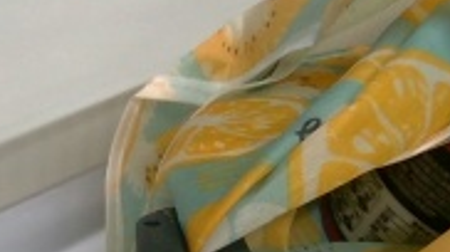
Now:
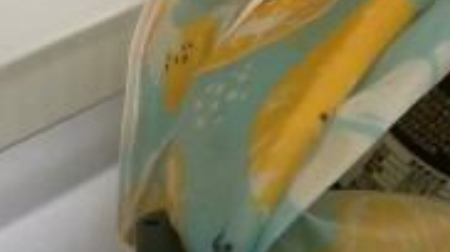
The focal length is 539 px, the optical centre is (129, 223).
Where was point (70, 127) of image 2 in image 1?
[104, 176]
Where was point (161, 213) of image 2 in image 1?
on the gripper
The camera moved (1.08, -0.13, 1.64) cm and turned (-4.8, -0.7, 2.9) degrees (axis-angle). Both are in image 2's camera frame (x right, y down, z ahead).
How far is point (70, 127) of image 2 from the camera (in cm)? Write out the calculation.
Match in image 1: (104, 176)
Lens distortion: small
Corrected for the turn = (104, 176) rotated by (4.8, 0.7, -2.9) degrees = (107, 131)
Disparity in x = 107 - 70 = 37 px
Pixels from centre = 107 - 129 = -22 px
Depth = (focal length * move right - pixels from centre * move ahead) / disparity = (539 * 1.08 - (-22) * 1.64) / 37 = (582.12 - (-36.08)) / 37 = 618.2 / 37 = 16.7 cm
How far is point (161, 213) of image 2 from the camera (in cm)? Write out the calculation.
Match in image 1: it moves with the camera, so can't triangulate
Depth ~ 9.9 cm
